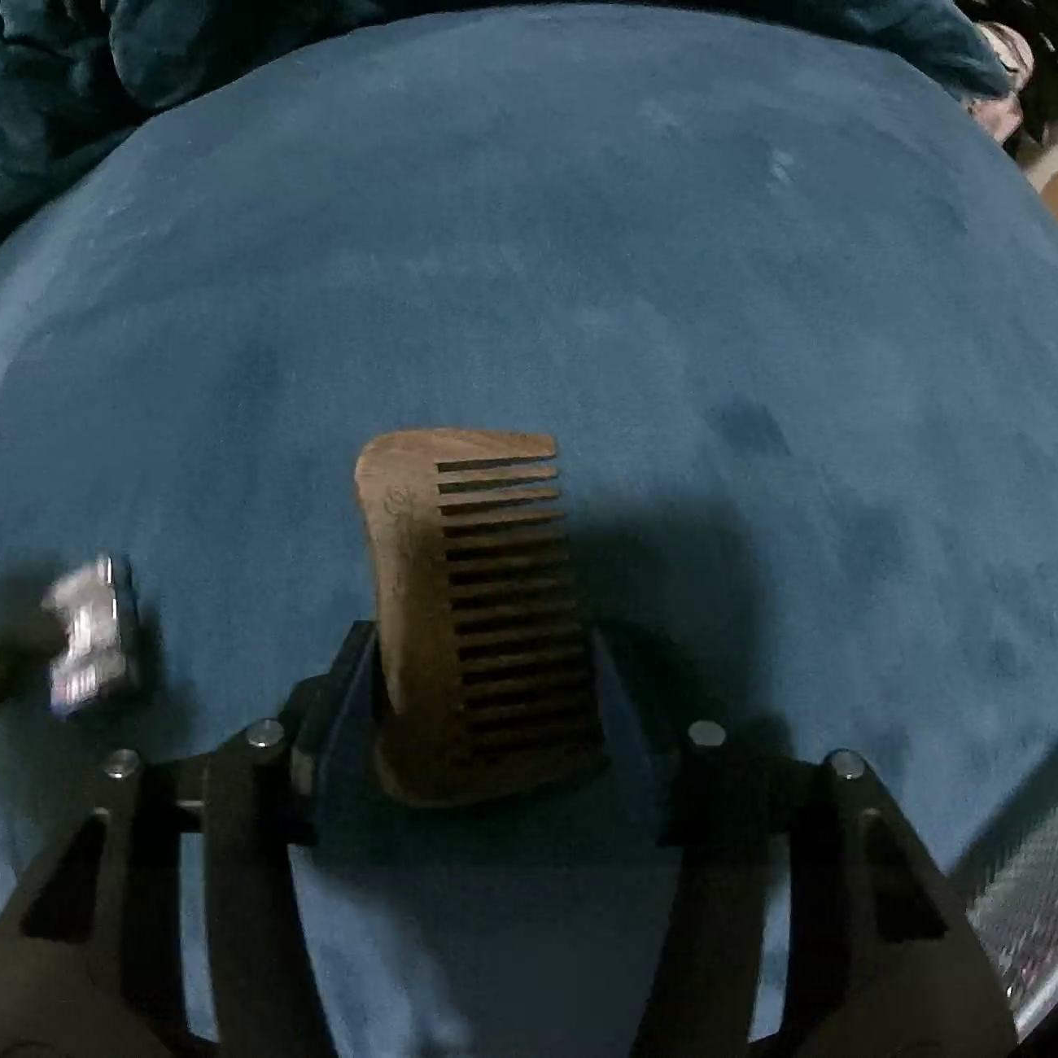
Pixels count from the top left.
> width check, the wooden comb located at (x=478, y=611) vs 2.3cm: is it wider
yes
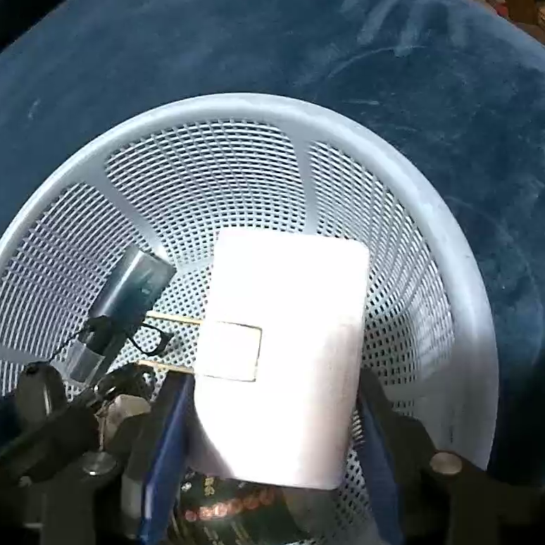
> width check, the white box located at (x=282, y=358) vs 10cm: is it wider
no
